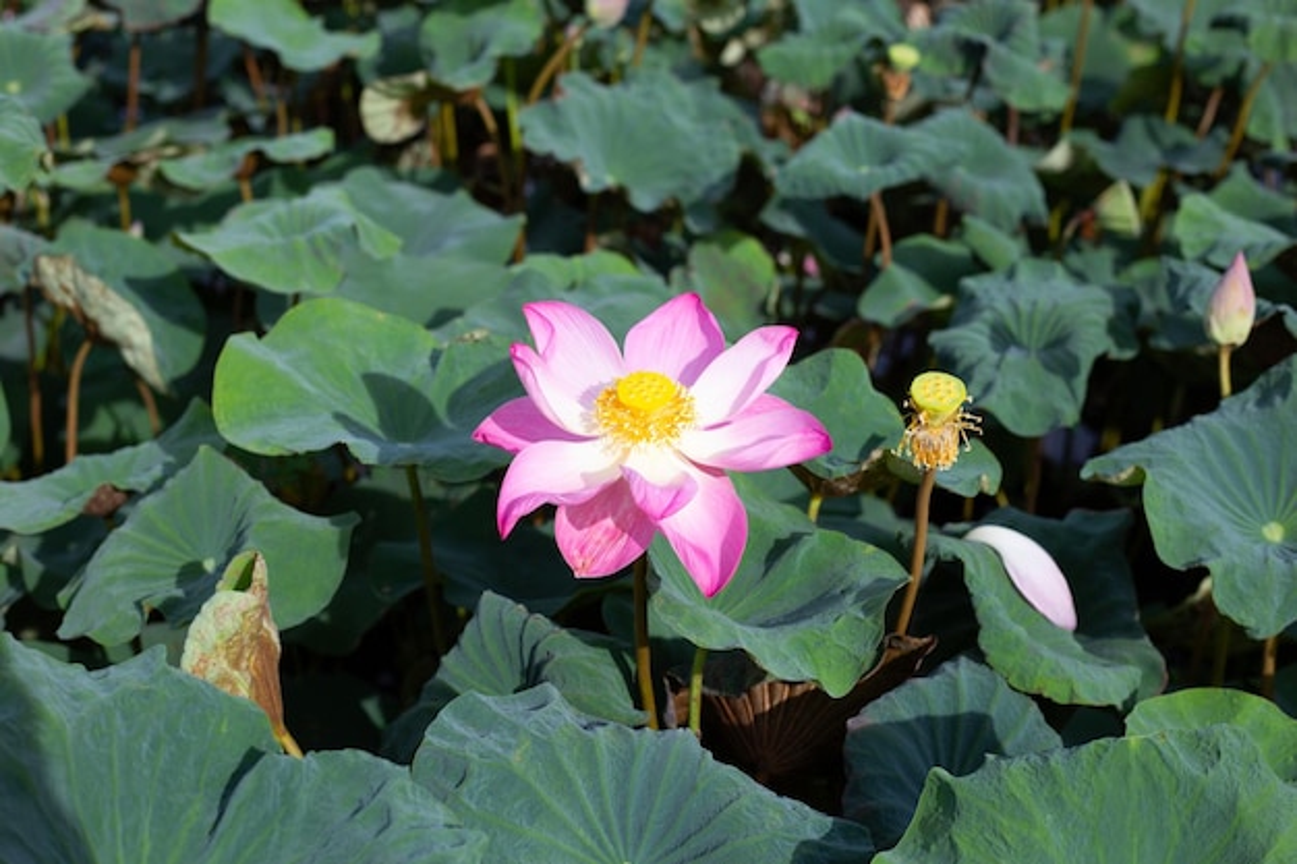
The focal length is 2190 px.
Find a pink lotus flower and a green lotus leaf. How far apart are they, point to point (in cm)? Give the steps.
Pink lotus flower: pixel (643, 436), depth ≈ 131.6 cm
Green lotus leaf: pixel (363, 390), depth ≈ 160.8 cm
Difference in the image plane ≈ 20.8 cm
Depth difference = 160.8 - 131.6 = 29.2 cm
Straight-line distance = sqrt(difference in the image plane^2 + depth difference^2) = sqrt(20.8^2 + 29.2^2) = 35.9 cm
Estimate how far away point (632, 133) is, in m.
2.19
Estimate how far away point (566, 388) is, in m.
1.37
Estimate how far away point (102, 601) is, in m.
1.50
